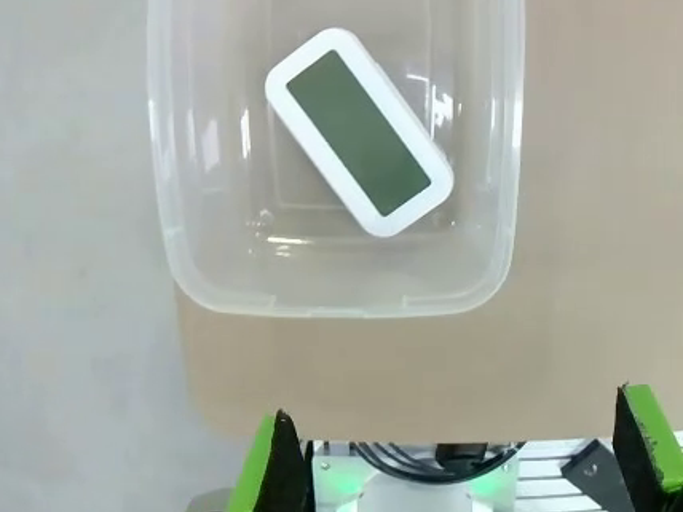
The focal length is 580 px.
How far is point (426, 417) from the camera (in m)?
0.473
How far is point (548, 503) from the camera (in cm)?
67.2
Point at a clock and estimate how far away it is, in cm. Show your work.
Pixel: (359, 133)
Opposite edges: (297, 49), (422, 217)
Size in pixels = sqrt((422 - 297)^2 + (217 - 49)^2) = 209 px
Physical size: about 13.7 cm
Depth = focal length * physical size / size in pixels = 580 * 13.7 / 209 = 38.0 cm
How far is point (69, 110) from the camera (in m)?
1.235
